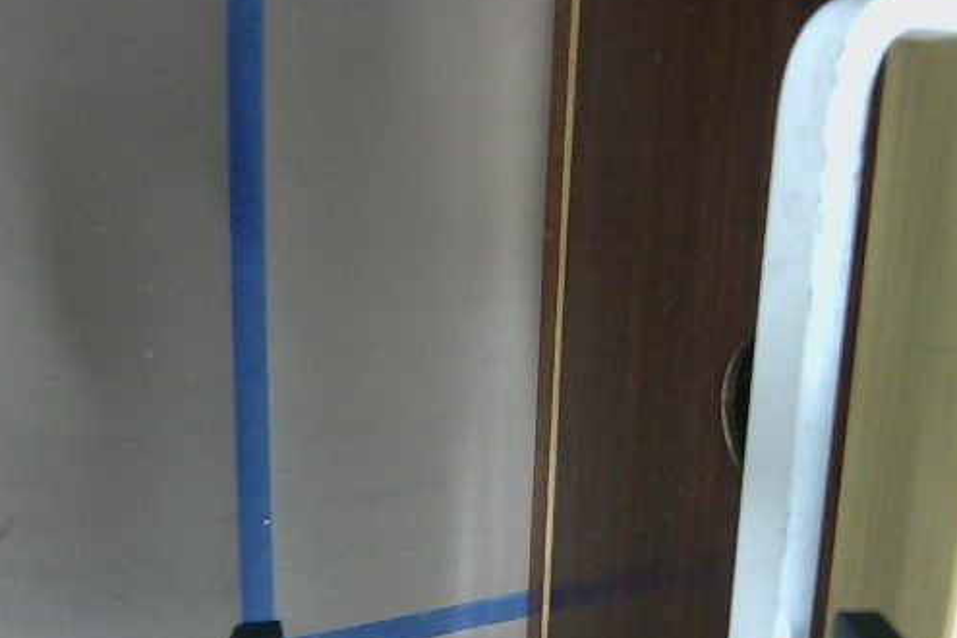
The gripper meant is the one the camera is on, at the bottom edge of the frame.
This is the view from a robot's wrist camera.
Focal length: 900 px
- Determine if the drawer at 673,234 is positioned left of the end effector.
= No
- tool tip to the pale bent handle at 818,333, in tool frame
Measure in centimetres. A rough figure will do.
= 4 right / 6 up / 1 back
- Could you estimate how far the blue tape at 248,234 is from the fingertips of the gripper, in centimetres? A rough figure will do.
= 15
- how to center the jaws on the long brass plate at 944,234? left or right, up or down, how much
Measure in centimetres. A rough figure will do.
= 6 right / 7 up
